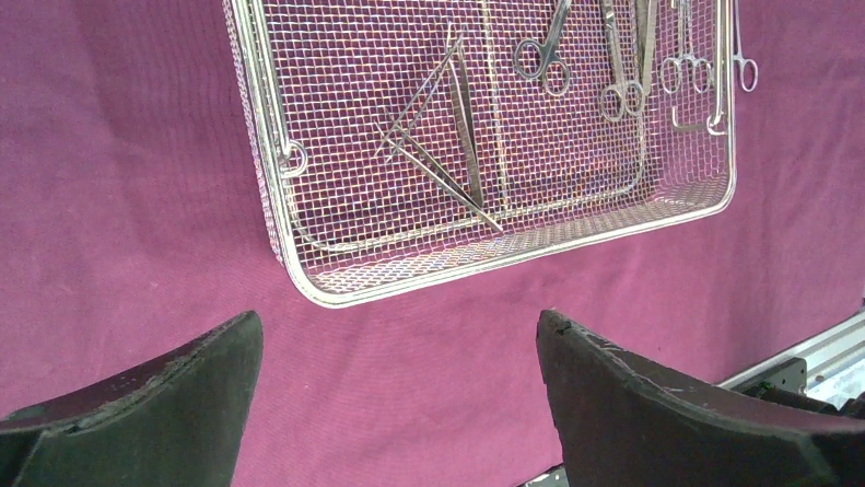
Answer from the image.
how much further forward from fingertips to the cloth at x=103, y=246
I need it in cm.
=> About 7.8 cm
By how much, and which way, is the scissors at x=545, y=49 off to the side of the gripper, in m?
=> Right by 0.106 m
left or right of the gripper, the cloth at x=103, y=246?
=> Left
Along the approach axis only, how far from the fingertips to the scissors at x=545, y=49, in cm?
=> About 25.8 cm
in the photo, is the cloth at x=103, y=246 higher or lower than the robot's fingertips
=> Higher
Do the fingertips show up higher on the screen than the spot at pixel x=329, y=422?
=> Yes
